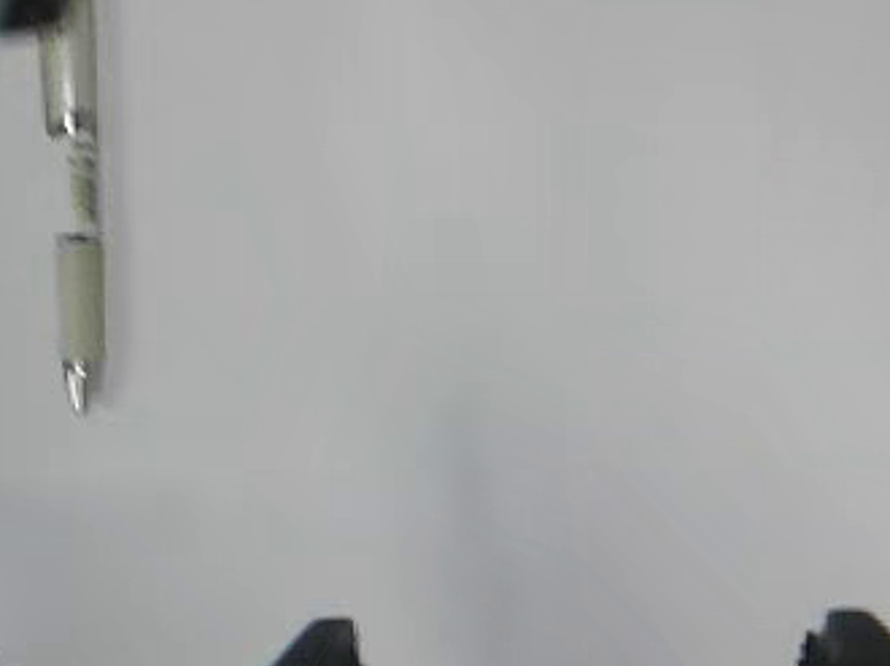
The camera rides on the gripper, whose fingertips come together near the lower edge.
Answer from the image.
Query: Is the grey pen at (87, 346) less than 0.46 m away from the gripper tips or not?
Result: yes
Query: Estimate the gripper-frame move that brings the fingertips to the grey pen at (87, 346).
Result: left 0.145 m, down 0.086 m and forward 0.277 m
